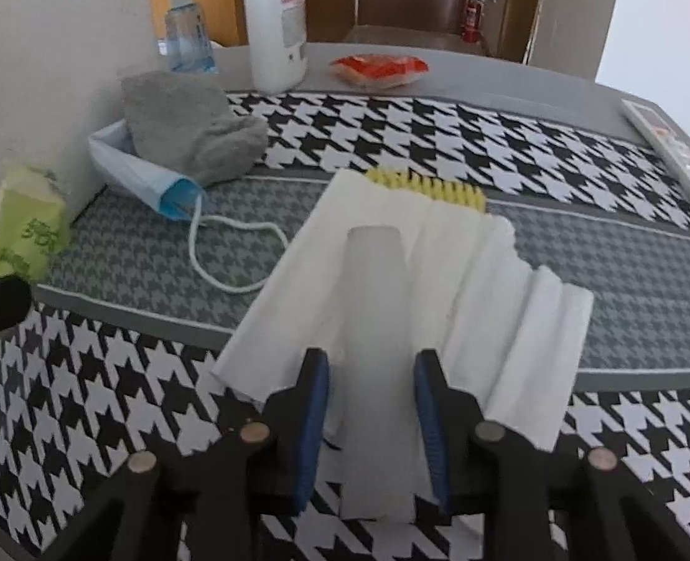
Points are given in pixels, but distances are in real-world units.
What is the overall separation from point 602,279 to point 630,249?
0.040 metres

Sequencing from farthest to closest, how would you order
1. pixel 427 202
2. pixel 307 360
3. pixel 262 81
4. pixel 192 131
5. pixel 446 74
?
pixel 446 74
pixel 262 81
pixel 192 131
pixel 427 202
pixel 307 360

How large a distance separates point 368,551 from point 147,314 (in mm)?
133

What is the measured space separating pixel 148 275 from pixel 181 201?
0.041m

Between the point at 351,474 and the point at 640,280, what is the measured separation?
0.178 m

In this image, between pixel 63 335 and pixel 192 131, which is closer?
pixel 63 335

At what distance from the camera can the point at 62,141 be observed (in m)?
0.172

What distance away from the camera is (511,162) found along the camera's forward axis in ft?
0.752

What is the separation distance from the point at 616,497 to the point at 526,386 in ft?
0.243

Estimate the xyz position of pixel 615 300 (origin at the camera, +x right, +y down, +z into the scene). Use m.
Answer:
(0.134, 0.012, 0.156)

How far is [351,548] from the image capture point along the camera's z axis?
0.325 ft

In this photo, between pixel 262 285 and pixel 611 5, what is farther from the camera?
pixel 611 5

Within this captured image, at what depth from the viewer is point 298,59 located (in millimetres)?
295

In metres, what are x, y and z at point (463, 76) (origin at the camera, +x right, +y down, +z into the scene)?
(0.116, -0.203, 0.329)

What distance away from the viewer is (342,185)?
0.173 metres

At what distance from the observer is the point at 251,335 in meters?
0.139

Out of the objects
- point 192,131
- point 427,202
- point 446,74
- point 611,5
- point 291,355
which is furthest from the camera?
point 611,5

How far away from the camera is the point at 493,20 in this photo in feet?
7.488

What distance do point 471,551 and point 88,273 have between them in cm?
21.5

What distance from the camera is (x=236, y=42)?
1181mm

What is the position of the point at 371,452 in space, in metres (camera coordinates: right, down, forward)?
(0.008, 0.055, 0.113)

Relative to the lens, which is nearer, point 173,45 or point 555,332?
point 555,332

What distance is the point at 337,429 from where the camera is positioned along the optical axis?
12.3cm
